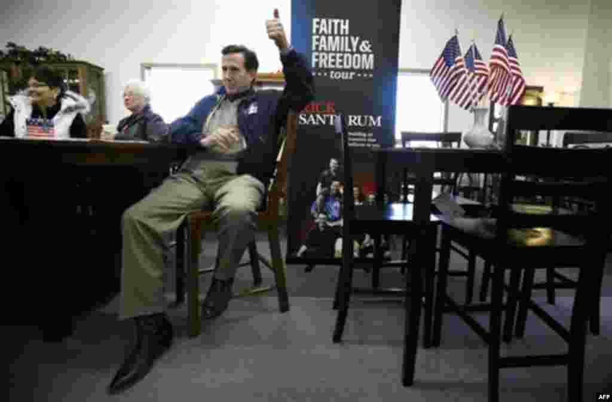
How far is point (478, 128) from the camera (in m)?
1.736
